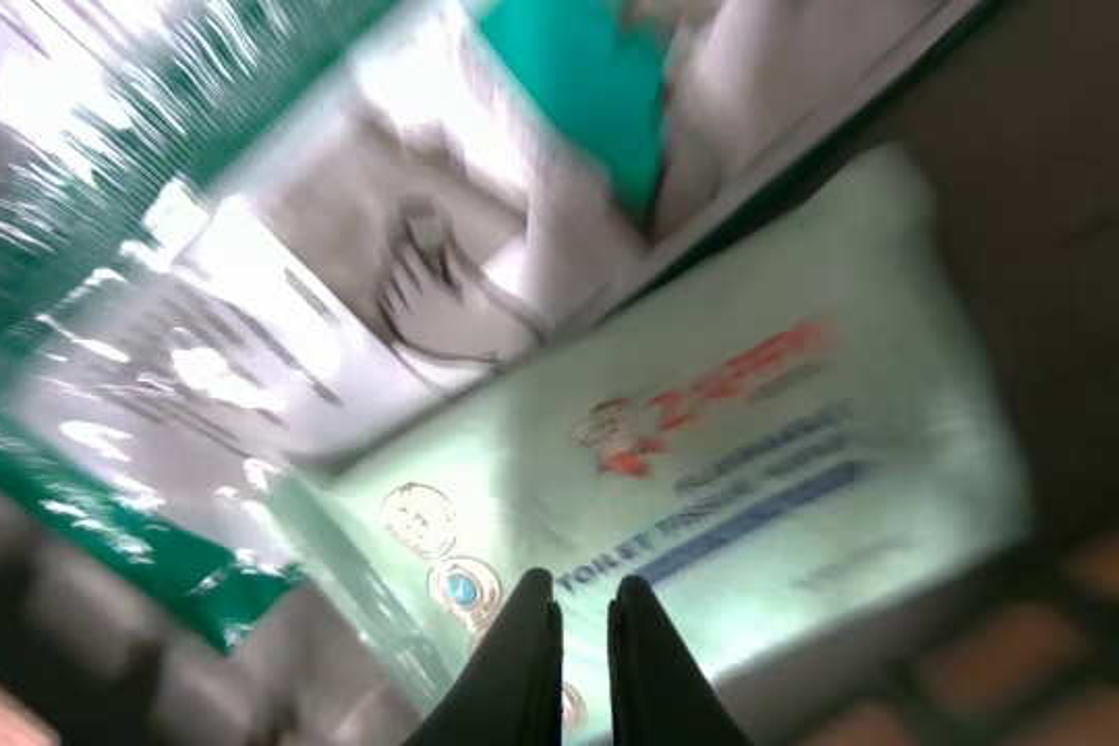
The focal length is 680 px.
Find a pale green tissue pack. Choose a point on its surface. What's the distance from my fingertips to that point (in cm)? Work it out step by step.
Where the fingertips would meet: at (586, 611), depth ≈ 9.5 cm
Pale green tissue pack: at (751, 452), depth ≈ 12.9 cm
Forward = object depth − fingertip depth = 12.9 − 9.5 = 3.4 cm
Right of the fingertips ≈ 3.1 cm
Down from the fingertips ≈ -1.9 cm
Distance = √(forward² + right² + down²) = √(3.4² + 3.1² + (-1.9)²) = 5.0 cm
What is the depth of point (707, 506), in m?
0.131
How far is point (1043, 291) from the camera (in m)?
0.133
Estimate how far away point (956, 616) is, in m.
0.139
